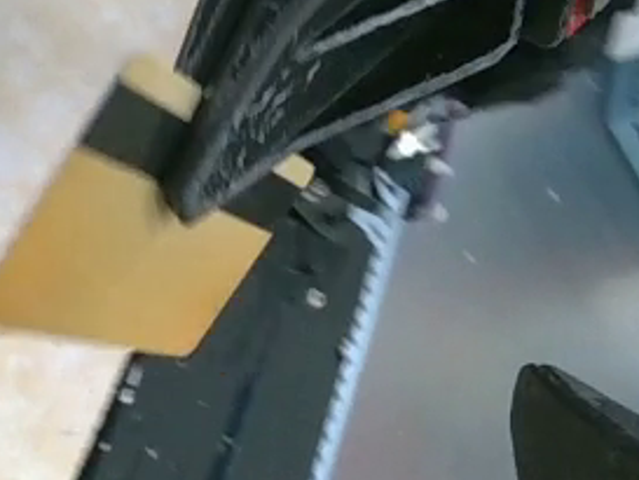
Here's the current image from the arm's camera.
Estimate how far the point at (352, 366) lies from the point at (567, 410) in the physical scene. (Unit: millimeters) The distance is about 379 mm.
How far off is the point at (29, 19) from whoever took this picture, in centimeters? Roughly 38.1 cm.
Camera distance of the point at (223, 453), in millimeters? It's about 426 mm away.
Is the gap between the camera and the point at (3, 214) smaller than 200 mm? nope
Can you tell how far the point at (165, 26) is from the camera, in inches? The point at (165, 26) sits about 17.4 in away.
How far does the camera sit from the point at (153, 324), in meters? Maybe 0.207 m.
